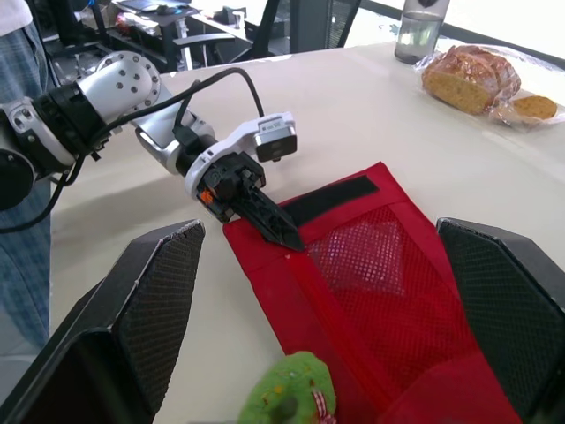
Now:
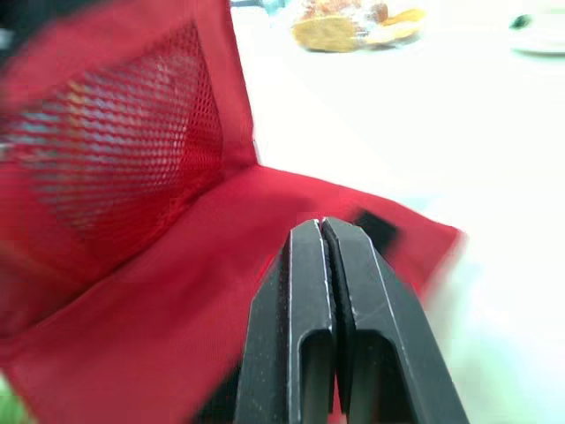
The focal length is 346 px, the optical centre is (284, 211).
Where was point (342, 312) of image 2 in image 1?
on the gripper
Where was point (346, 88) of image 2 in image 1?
[469, 157]
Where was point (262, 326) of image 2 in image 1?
on the gripper
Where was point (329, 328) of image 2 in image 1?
on the gripper
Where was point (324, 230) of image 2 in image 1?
on the gripper
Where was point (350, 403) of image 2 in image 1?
on the gripper
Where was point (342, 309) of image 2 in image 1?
on the gripper
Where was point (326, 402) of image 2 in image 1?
on the gripper
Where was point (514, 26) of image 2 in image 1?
out of view
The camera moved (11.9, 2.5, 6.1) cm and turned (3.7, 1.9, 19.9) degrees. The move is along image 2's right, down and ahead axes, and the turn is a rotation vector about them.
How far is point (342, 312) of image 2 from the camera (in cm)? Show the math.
In image 1: it moves with the camera, so can't triangulate
Depth by eye ≈ 6.3 cm
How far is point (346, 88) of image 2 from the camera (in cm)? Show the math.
In image 1: (469, 157)
Lens distortion: small
Corrected for the turn = (469, 157) rotated by (-3.7, -1.9, -19.9) degrees = (428, 124)
Disparity in x = 428 - 346 = 82 px
Pixels from centre = 428 - 284 = 144 px
Depth = (focal length * move right - pixels from centre * move ahead) / disparity = (346 * 11.9 - 144 * 6.1) / 82 = (4117.4 - 878.4) / 82 = 3239 / 82 = 39.5 cm
